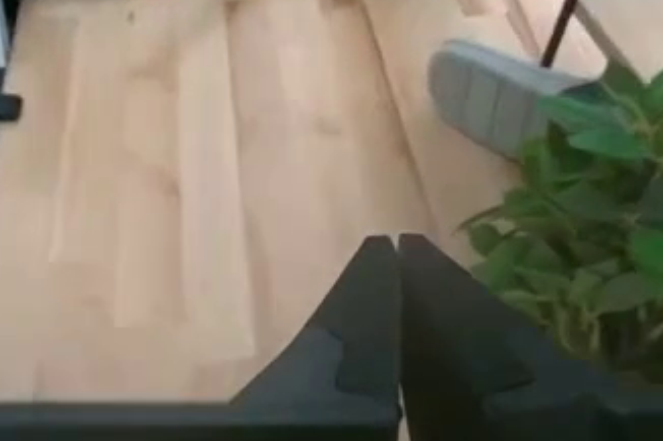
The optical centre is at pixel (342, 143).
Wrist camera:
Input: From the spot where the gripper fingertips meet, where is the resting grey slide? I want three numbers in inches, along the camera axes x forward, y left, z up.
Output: [14.9, -4.1, 2.5]
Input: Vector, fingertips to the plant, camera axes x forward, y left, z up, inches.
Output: [7.1, -4.8, -1.0]
